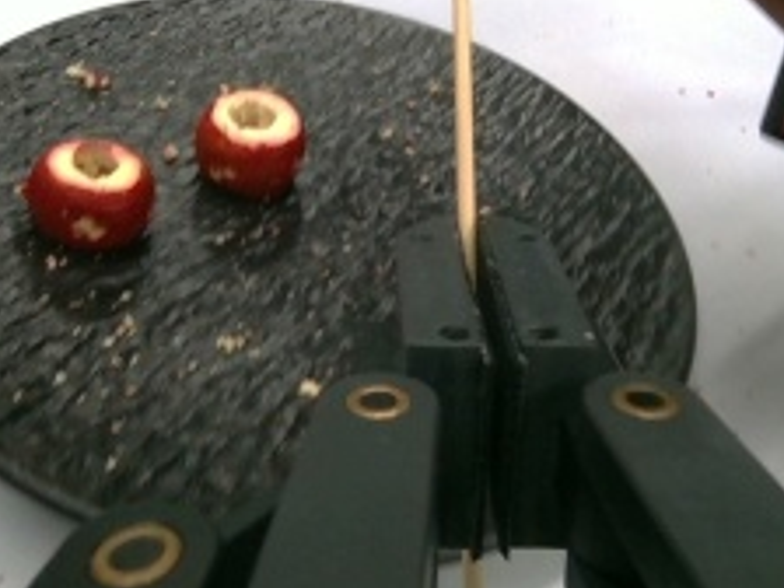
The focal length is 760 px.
1. In camera terms, the target is the plate at x=113, y=369: what left/right, up/down and forward/back move should the small round red fruit at x=92, y=183 make to get there? Round it.
1cm to the right, 4cm down, 2cm back.
2. So the gripper opens to 1.8cm. Is the small round red fruit at x=92, y=183 too wide for it? Return a boolean.
True
